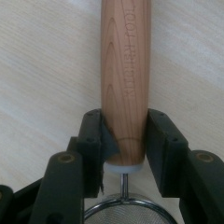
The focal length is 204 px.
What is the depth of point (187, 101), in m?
0.125
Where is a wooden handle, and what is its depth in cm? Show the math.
Location: (125, 70)
Edges: (102, 82), (148, 82)
Apparent span = 148 - 102 = 46 px
Actual span: about 2.1 cm
Distance = focal length * actual span / apparent span = 204 * 2.1 / 46 = 9.3 cm
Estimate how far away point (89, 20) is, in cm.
12.4
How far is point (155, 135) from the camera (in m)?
0.086
